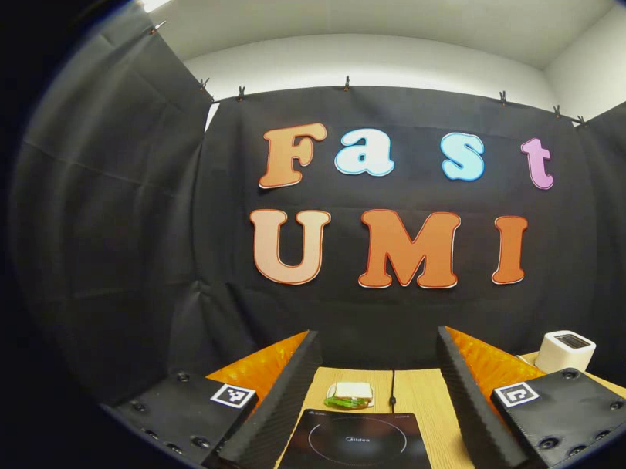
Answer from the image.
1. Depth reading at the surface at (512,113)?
721 mm.
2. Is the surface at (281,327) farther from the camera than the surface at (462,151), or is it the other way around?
The surface at (281,327).
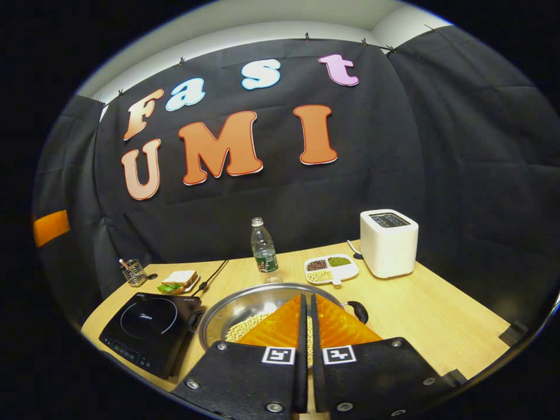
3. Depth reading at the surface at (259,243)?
466 mm.
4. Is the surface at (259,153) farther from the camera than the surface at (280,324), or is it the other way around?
The surface at (259,153).
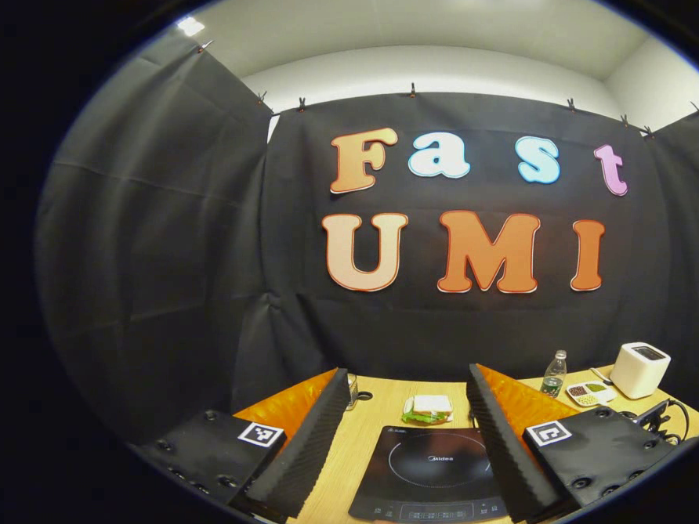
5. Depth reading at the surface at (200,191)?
681 mm.
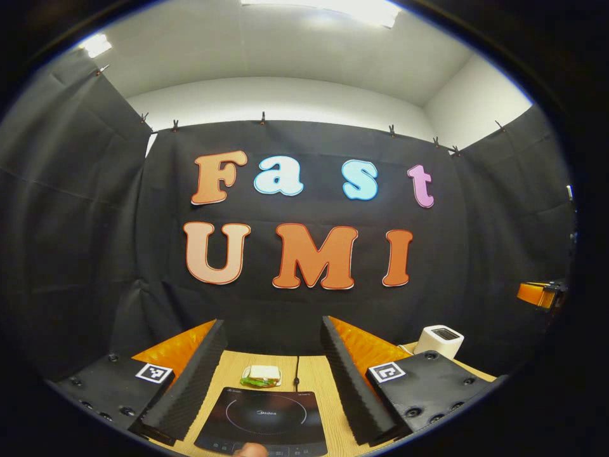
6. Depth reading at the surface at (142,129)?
726 mm.
